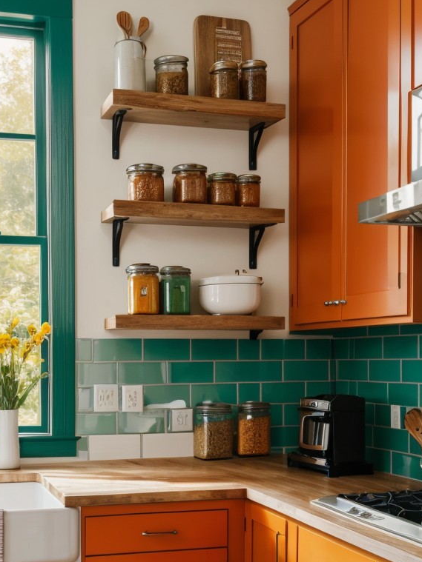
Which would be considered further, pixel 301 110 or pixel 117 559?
pixel 301 110

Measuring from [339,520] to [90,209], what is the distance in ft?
5.44

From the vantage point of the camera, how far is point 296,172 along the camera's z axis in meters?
3.32

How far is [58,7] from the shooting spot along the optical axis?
313 cm

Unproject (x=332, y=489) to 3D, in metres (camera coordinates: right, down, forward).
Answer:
(0.38, 0.65, 2.46)

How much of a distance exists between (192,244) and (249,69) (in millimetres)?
731

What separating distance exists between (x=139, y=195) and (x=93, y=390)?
0.78 m

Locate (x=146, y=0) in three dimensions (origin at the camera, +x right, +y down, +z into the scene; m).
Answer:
(-0.26, -1.14, 3.26)

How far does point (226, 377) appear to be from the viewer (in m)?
3.24

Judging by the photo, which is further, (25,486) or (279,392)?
(279,392)

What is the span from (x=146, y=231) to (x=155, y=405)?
27.6 inches

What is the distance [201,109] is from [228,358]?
3.30 feet

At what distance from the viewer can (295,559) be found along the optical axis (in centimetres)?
221

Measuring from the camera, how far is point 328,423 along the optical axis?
2784 millimetres

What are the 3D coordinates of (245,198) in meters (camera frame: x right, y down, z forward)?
(0.13, -0.33, 3.13)

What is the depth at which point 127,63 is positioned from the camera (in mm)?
3071

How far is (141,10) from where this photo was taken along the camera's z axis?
128 inches

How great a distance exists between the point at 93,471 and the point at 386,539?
130 centimetres

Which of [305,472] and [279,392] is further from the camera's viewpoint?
[279,392]

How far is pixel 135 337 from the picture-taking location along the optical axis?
3.14 m

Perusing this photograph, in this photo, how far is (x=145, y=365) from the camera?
314 centimetres
